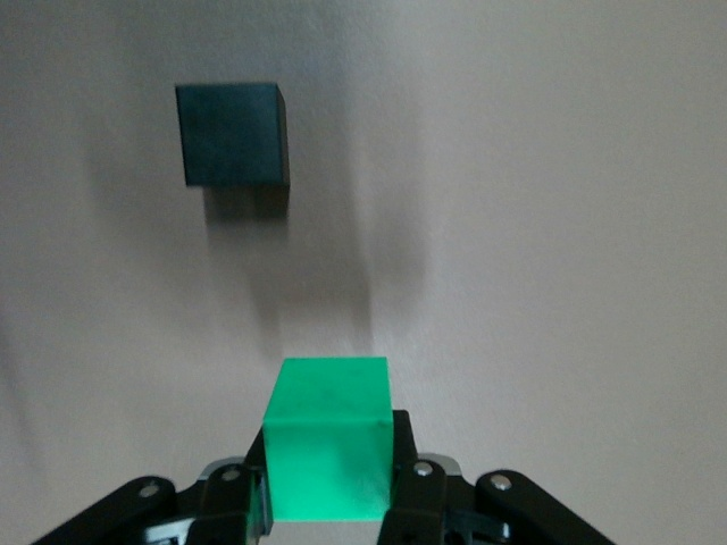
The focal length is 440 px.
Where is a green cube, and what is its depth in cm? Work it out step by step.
Pixel: (328, 447)
Edges: (327, 358), (329, 520)
Span in the image = √((329 - 327)² + (520 - 358)²) = 162 px
True span ≈ 4.8 cm
Distance from the camera = focal length · true span / span in the image = 440 · 4.8 / 162 = 13.0 cm
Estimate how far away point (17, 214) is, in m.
0.18
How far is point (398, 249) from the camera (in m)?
0.20
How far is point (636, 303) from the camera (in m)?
0.22
